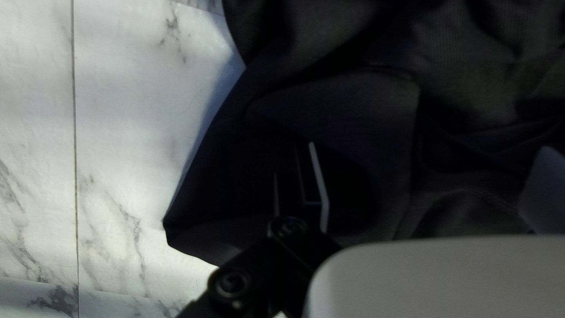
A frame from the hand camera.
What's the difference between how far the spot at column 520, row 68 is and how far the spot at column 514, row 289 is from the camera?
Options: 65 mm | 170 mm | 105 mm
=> 105 mm
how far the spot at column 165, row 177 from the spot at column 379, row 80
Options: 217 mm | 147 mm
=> 147 mm
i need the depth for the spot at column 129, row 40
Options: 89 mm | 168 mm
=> 168 mm
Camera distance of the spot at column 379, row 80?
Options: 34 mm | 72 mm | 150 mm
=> 150 mm
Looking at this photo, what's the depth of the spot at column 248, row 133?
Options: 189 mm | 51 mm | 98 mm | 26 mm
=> 189 mm
